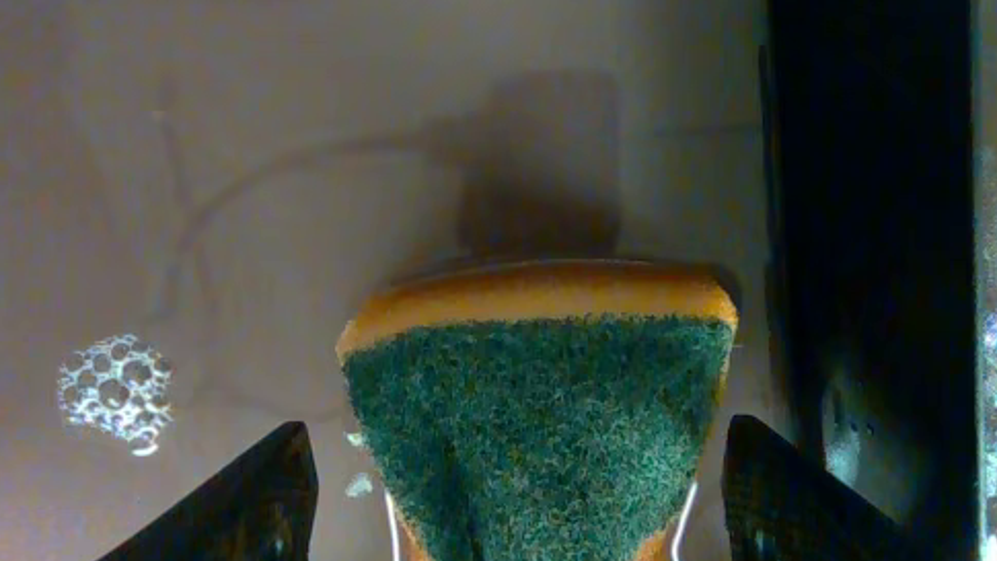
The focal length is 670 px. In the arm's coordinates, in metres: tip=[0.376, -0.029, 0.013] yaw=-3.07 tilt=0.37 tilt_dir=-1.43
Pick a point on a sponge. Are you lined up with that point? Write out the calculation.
Sponge: pixel (533, 370)
Going straight down, the gripper lands at: (520, 455)
Offset right in the image ≈ 0.002 m
Offset up in the image ≈ 0.015 m
Image right, in the arm's axes = (cos(yaw), sin(yaw)) = (cos(-3.07), sin(-3.07)) = (-0.997, -0.072)
Image up, in the arm's axes = (-sin(yaw), cos(yaw)) = (0.072, -0.997)
Move = offset right · image right + offset up · image up = 0.002 · (-0.997, -0.072) + 0.015 · (0.072, -0.997) = (-0.001, -0.015) m
Target = tip + move = (0.376, -0.029) + (-0.001, -0.015) = (0.375, -0.044) m
Distance to move = √((-0.001)² + (-0.015)²) = 0.015 m
Lined up (within 0.02 m)? 0.015 < 0.02, so yes
